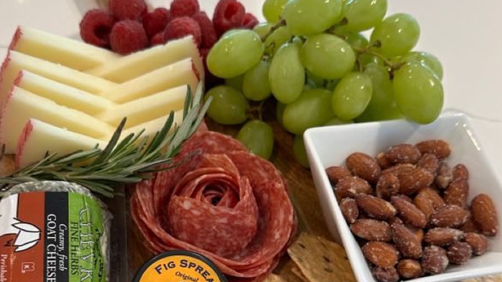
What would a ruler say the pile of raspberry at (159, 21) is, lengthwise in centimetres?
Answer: 10.2
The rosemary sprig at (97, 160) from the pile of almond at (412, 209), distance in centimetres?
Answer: 16.1
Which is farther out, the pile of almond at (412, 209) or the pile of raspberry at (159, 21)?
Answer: pile of raspberry
